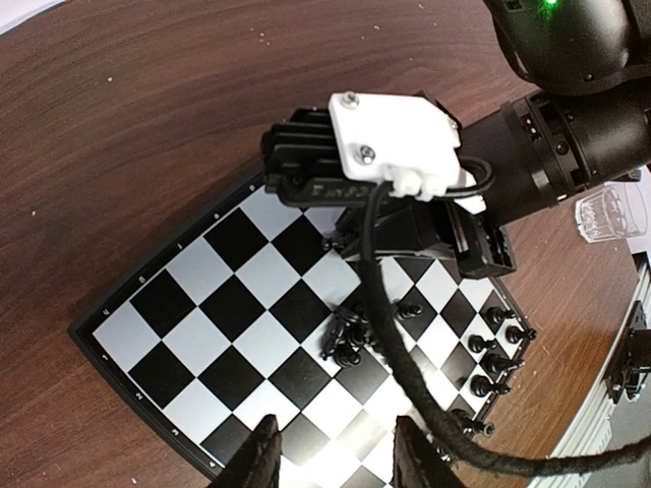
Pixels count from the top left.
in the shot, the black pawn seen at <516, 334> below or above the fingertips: above
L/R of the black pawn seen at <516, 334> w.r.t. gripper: right
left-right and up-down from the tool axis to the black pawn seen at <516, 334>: 6.6 in right and 3.9 in down
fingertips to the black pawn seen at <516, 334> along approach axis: 6.6 in
